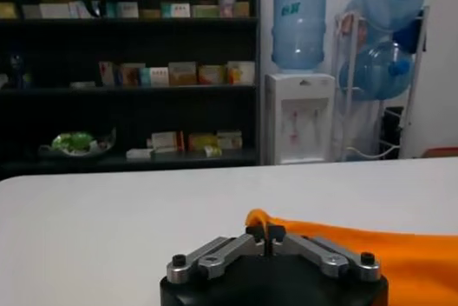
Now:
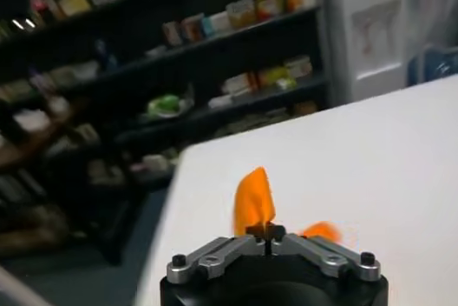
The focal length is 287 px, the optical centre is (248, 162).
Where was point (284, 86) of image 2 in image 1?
[208, 153]
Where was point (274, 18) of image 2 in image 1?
[214, 85]
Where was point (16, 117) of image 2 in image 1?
out of view
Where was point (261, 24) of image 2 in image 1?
[200, 86]
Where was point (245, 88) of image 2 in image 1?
[170, 146]
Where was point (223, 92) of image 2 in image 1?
[146, 145]
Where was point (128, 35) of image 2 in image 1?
[58, 61]
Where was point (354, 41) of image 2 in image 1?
[282, 125]
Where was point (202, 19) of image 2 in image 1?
[141, 68]
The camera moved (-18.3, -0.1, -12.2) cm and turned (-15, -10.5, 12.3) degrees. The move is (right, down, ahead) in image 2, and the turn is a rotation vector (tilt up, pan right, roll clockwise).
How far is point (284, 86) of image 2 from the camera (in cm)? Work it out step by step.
Match in image 1: (208, 153)
Lens distortion: small
Without the rotation = (208, 153) rotated by (15, 10.5, -12.3) degrees = (251, 80)
Shift in x = 251 - 284 = -33 px
Pixels from centre = 251 - 248 = 3 px
Depth = (focal length * move right - pixels from centre * move ahead) / shift = (287 * (-18.3) - 3 * (-12.2)) / (-33) = (-5252.1 - (-36.6)) / (-33) = -5215.5 / (-33) = 158.0 cm
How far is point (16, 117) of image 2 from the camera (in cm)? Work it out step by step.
Match in image 1: out of view, so can't triangulate
Depth ~ 145.3 cm
